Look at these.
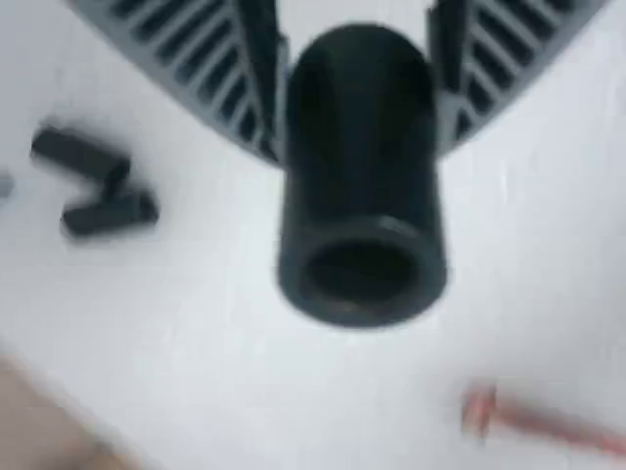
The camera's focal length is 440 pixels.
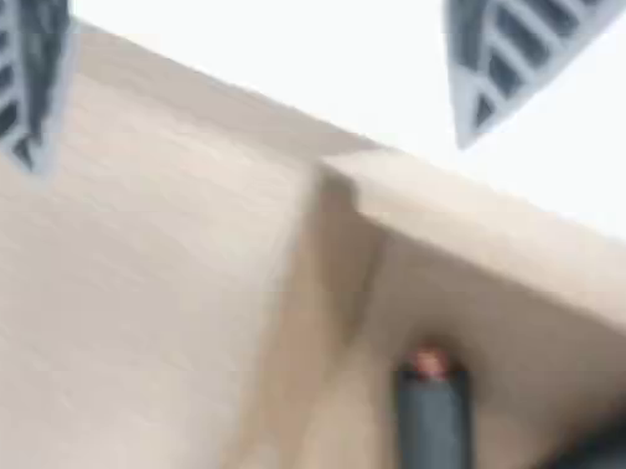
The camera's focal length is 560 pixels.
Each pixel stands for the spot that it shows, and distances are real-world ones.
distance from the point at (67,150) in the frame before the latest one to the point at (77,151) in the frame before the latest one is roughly 0.8 cm
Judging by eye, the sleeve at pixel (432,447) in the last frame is 20.3 cm from the camera.
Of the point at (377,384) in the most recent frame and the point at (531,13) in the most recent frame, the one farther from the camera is the point at (377,384) in the most recent frame.
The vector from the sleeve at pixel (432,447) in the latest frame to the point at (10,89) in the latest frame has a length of 17.4 cm.
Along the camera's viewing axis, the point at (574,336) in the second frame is 22.4 cm out.
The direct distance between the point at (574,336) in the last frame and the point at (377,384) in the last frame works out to 8.3 cm.
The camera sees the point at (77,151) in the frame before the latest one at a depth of 33.5 cm.
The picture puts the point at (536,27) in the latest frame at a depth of 8.9 cm.
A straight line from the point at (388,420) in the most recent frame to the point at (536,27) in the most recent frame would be 17.1 cm long.
